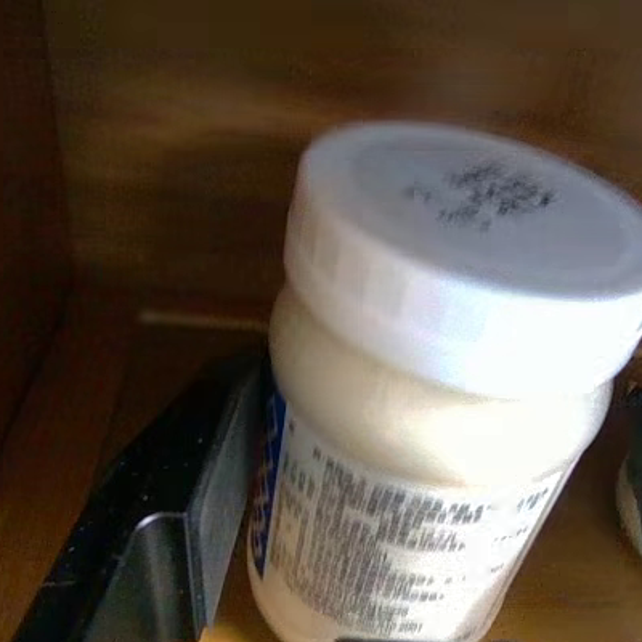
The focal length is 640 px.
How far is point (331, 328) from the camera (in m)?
0.079
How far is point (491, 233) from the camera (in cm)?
8.0
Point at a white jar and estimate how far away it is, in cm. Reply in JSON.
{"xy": [469, 297], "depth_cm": 7.0}
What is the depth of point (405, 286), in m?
0.071
